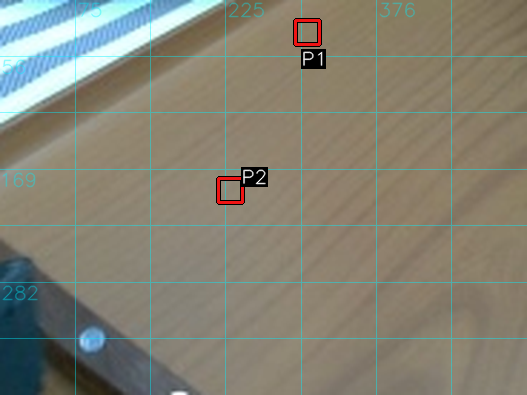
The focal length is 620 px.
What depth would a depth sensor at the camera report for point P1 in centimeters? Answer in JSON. {"result_cm": 27.9}
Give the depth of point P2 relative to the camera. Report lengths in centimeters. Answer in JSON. {"result_cm": 20.5}
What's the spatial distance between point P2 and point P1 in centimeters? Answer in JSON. {"result_cm": 10.6}
